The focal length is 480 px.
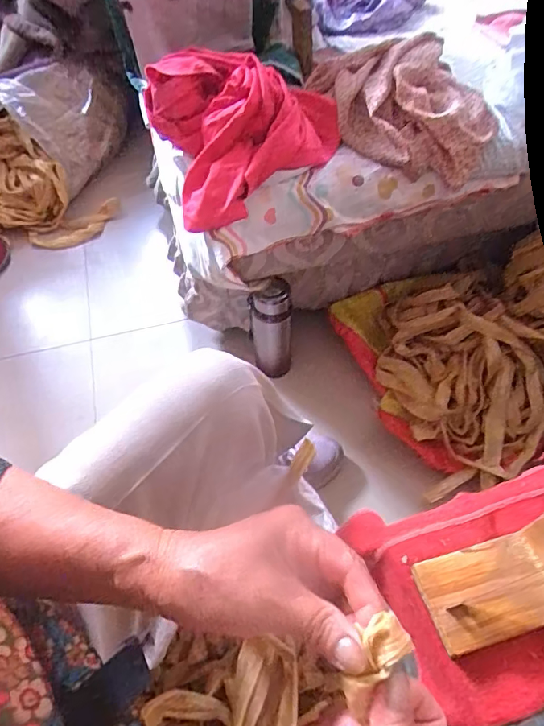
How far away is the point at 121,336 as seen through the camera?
1.045m

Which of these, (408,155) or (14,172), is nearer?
(408,155)

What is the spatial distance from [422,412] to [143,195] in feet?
3.055

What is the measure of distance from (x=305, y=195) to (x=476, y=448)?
0.516 metres

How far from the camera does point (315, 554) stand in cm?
25.7

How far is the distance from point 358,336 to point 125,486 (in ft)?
2.173

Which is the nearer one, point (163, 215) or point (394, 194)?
point (394, 194)

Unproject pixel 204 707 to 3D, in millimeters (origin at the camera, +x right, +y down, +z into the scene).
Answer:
(-64, 326, 454)

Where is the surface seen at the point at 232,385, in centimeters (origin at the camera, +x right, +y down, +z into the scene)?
(-3.4, 1.9, 40.9)

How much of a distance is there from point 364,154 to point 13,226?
3.148 feet

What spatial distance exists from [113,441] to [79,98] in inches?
50.44

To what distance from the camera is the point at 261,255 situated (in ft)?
2.398

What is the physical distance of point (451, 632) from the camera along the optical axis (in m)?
0.323

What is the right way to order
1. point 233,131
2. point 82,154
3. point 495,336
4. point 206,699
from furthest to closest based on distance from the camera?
point 82,154, point 495,336, point 233,131, point 206,699

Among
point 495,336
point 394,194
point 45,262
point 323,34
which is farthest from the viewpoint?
point 45,262

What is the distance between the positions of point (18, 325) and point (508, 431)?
1038 mm

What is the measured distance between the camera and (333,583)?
0.259 metres

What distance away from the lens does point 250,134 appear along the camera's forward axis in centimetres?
62.6

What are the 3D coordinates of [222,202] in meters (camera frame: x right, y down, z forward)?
(-0.065, -0.211, 0.632)

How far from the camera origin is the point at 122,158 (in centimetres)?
137.9

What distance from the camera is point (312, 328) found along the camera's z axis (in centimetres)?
101.2

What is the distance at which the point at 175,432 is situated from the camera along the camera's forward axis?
39.3 centimetres

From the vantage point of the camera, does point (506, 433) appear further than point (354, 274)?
No
